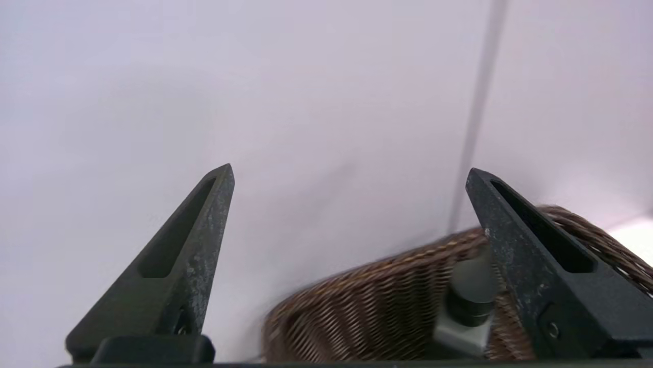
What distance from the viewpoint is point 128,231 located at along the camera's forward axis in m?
0.186

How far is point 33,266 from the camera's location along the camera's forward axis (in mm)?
182

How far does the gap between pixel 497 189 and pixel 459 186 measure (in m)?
0.146

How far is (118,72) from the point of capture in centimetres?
13.4

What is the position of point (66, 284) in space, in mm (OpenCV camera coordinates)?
(-159, 60, 198)

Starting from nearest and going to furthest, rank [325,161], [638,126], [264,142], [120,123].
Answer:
1. [120,123]
2. [264,142]
3. [325,161]
4. [638,126]

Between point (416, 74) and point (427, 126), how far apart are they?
0.037 metres

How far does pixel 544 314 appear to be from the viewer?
3.22 inches

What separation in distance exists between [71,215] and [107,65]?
8.6 centimetres

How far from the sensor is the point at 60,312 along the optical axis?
0.696 ft

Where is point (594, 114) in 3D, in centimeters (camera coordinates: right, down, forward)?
(19.7, -5.3, 24.0)

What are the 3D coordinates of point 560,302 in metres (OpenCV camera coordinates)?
(0.054, 0.027, 0.075)

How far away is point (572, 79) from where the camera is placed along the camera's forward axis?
0.689 ft

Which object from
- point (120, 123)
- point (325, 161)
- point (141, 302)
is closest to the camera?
point (141, 302)

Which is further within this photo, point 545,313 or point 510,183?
point 510,183

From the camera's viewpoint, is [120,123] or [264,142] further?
[264,142]

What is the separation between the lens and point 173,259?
8.1 centimetres

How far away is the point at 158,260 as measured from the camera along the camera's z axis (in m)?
0.079

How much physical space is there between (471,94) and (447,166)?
0.176 feet

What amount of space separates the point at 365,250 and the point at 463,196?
3.50 inches

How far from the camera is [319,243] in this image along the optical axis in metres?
0.244

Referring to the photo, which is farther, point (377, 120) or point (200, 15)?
point (377, 120)

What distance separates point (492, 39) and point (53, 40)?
0.654 feet
